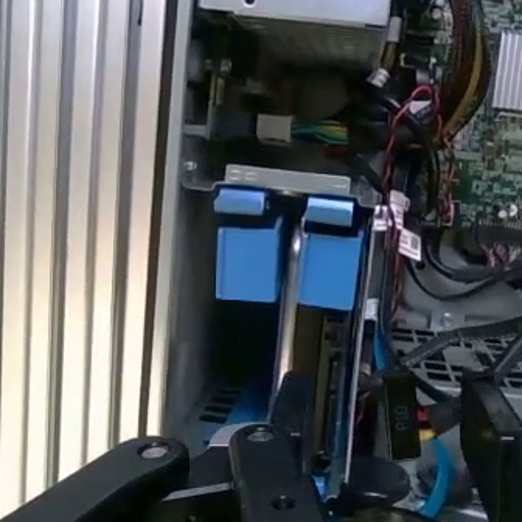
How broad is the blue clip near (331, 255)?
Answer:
2 cm
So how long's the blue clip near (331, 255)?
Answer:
4 cm
